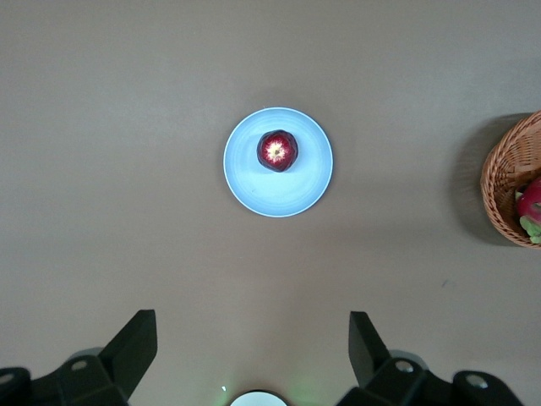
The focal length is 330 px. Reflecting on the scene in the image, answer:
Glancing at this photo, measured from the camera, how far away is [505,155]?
1.923 feet

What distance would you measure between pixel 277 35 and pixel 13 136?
21.38 inches

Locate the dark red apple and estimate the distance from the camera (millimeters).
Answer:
(278,151), 534 millimeters

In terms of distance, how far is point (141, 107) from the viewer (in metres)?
0.613

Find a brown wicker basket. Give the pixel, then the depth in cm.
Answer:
(503, 169), 59.1 cm

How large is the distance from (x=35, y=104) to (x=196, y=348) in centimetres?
58.7

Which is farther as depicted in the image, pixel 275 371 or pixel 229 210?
pixel 275 371

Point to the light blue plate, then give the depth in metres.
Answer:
(254, 187), 0.628 metres

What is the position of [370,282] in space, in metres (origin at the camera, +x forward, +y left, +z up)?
(0.667, -0.199, -0.155)

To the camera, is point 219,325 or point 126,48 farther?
point 219,325

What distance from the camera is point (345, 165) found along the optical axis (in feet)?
2.043

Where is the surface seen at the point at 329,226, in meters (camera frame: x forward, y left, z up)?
(0.646, -0.110, -0.039)

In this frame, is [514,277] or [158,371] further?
[158,371]

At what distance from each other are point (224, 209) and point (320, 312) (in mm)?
293

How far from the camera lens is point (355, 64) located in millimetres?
586

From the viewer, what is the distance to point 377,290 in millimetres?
670

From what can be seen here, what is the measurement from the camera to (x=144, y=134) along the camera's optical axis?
62.2 centimetres

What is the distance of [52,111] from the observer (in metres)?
0.619

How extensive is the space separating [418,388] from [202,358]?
0.706m

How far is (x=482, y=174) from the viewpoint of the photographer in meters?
0.581
